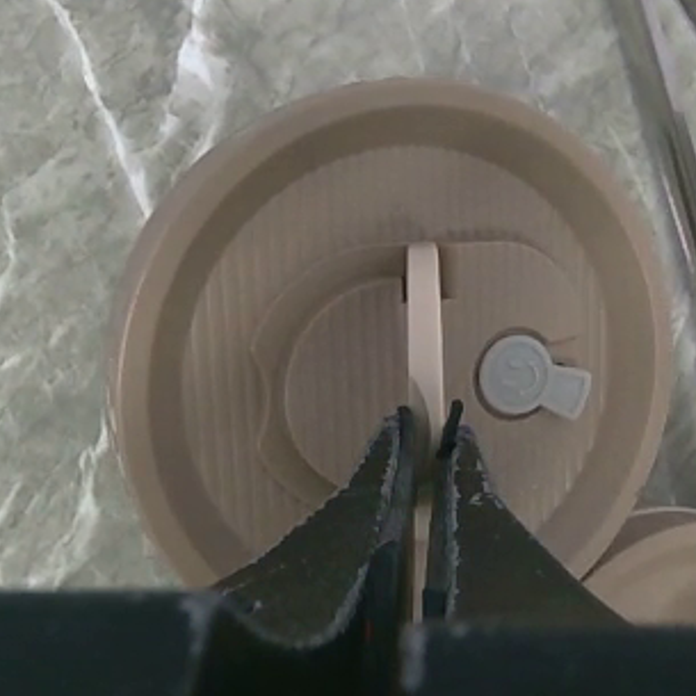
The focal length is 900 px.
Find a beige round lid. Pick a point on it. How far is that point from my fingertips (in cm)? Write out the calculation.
Where the fingertips would meet: pixel (435, 443), depth ~ 14.9 cm
Beige round lid: pixel (259, 354), depth ~ 16.6 cm
Ahead = object depth - fingertip depth = 16.6 - 14.9 = 1.7 cm
Right of the fingertips ~ -3.3 cm
Down from the fingertips ~ -1.4 cm
Distance = sqrt(ahead**2 + right**2 + down**2) = sqrt(1.7**2 + (-3.3)**2 + (-1.4)**2) = 4.0 cm
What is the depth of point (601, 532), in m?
0.187
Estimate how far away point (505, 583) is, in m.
0.082
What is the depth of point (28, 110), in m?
0.219
